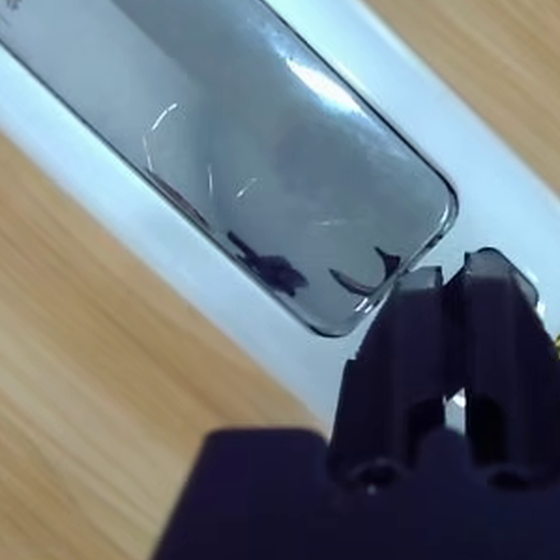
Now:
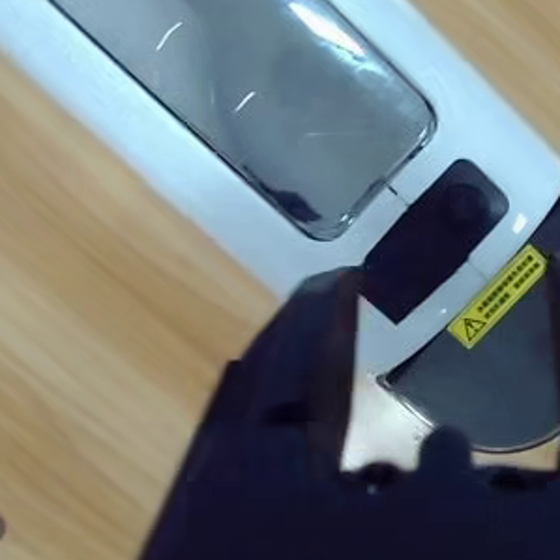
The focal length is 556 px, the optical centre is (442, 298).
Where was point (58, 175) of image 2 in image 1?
[68, 224]
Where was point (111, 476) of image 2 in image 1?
[112, 536]
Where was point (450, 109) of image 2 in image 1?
[472, 189]
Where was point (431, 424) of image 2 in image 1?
hidden
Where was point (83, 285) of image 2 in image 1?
[89, 337]
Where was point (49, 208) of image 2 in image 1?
[57, 258]
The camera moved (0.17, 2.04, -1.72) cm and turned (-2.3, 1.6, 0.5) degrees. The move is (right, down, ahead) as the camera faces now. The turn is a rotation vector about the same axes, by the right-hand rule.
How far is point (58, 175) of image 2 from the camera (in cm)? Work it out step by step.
In image 1: (68, 224)
Lens distortion: small
With the camera's turn undone = (68, 224) rotated by (2.3, -1.6, -0.5) degrees = (42, 203)
Disparity in y = 203 - 175 = 28 px
Pixels from centre = 203 - 298 = -95 px
Depth = (focal length * move down - pixels from centre * move ahead) / disparity = (556 * 2.04 - (-95) * (-1.72)) / 28 = (1134.24 - 163.4) / 28 = 970.84 / 28 = 34.7 cm
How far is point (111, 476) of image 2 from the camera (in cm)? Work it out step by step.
In image 1: (112, 536)
Lens distortion: small
With the camera's turn undone = (112, 536) rotated by (2.3, -1.6, -0.5) degrees = (98, 517)
Disparity in y = 517 - 476 = 41 px
Pixels from centre = 517 - 298 = 219 px
Depth = (focal length * move down - pixels from centre * move ahead) / disparity = (556 * 2.04 - 219 * (-1.72)) / 41 = (1134.24 - (-376.68)) / 41 = 1510.92 / 41 = 36.9 cm
